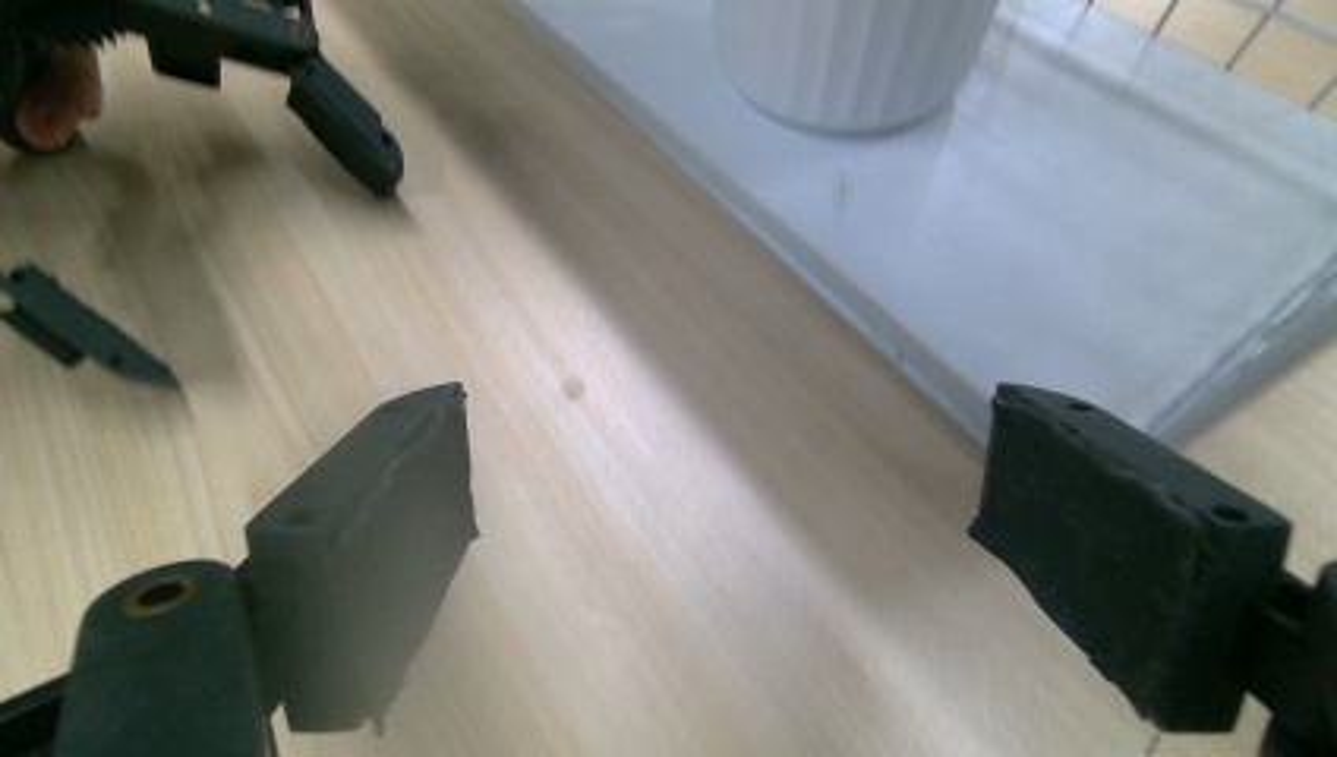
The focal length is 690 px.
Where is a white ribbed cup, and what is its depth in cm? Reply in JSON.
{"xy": [852, 67], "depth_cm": 19.4}
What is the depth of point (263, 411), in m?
0.183
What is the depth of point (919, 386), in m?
0.176
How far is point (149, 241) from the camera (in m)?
0.218
